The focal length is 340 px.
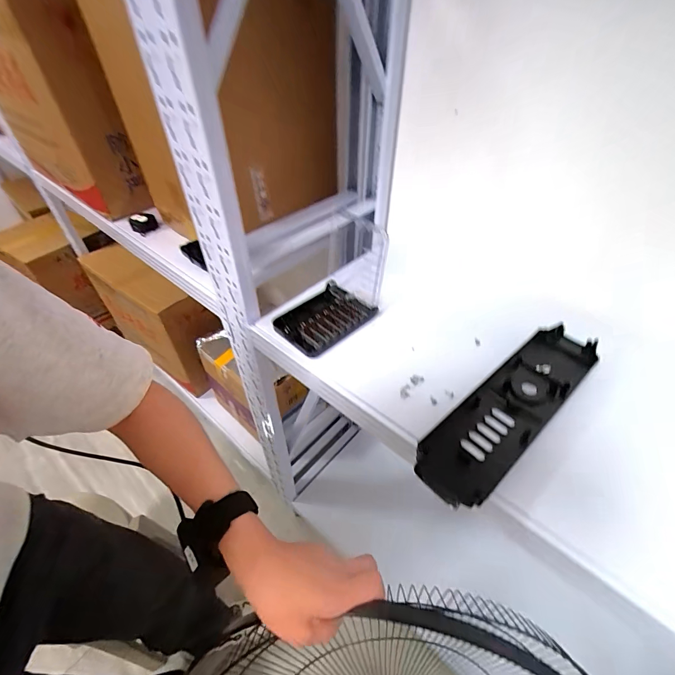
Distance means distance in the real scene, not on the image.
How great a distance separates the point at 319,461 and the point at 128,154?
1049 millimetres

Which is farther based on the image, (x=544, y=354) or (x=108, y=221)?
(x=108, y=221)

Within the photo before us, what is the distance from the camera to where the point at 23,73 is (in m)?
0.715

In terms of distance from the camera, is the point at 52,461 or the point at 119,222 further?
the point at 52,461

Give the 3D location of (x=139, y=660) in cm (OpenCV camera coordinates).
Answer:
(-48.9, 80.0, 84.8)

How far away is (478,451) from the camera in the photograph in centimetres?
42.1

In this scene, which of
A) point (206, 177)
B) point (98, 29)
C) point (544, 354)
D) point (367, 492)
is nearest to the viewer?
point (206, 177)

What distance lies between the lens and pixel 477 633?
12.16 inches

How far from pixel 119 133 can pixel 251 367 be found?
0.623 metres

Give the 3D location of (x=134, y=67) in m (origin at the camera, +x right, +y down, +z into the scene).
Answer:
(-0.344, -0.457, 0.579)

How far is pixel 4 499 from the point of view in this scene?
0.483 m

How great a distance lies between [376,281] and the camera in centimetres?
56.9

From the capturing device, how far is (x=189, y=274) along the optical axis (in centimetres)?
70.8

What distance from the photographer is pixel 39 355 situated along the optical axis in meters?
0.276

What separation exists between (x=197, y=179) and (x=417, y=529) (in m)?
1.082

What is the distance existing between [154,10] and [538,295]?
64.2 cm

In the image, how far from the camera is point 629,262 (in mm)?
543

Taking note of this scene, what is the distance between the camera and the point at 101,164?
2.673 ft

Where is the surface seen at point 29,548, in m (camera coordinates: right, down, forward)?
(-0.468, 0.321, 0.520)

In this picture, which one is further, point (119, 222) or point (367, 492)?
point (367, 492)

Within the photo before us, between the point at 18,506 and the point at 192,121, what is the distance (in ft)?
1.896

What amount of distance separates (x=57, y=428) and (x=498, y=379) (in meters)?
0.530

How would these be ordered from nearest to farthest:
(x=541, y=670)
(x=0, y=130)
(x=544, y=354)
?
1. (x=541, y=670)
2. (x=544, y=354)
3. (x=0, y=130)
